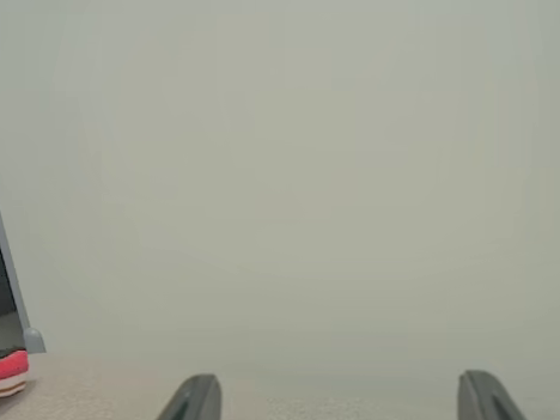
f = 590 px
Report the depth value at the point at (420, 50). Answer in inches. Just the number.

26.6

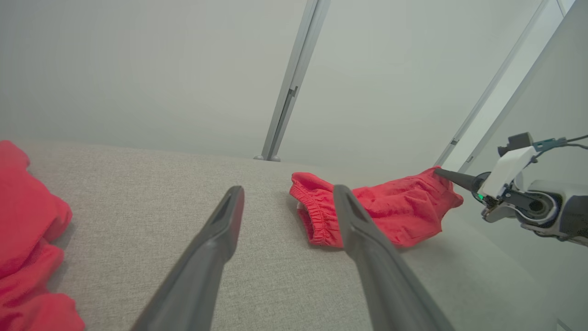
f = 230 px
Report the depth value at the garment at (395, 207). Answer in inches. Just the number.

14.3

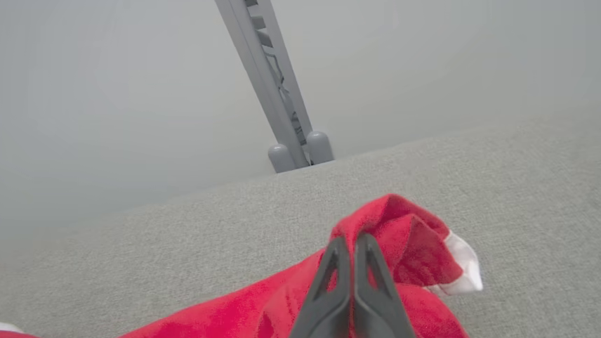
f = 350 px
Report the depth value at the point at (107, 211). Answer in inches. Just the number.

28.0

